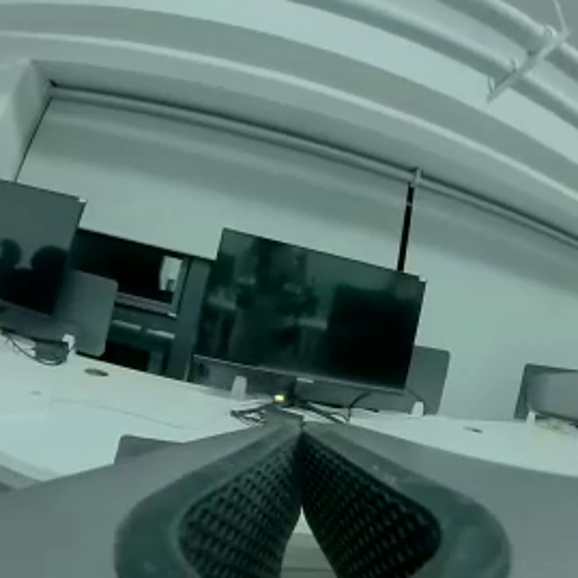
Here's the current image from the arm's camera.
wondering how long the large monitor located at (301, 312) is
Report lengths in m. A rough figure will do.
0.60 m
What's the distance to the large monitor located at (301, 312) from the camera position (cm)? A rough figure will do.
85 cm
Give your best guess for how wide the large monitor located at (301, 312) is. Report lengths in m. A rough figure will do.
0.34 m
